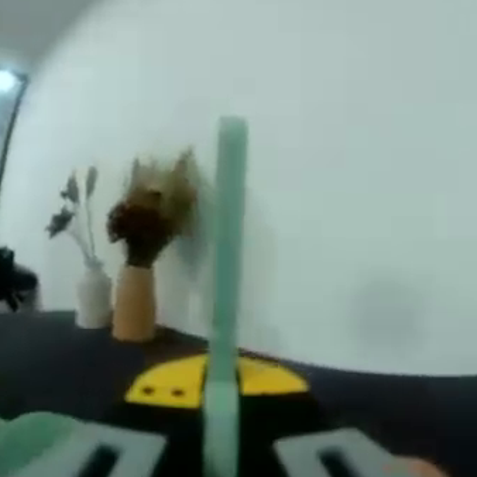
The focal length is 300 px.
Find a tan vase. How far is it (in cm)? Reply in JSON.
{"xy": [136, 304], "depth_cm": 48.6}
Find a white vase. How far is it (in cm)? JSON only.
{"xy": [92, 311], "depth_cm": 52.8}
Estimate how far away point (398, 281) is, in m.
0.369
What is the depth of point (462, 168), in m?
0.326
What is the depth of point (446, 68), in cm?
33.9
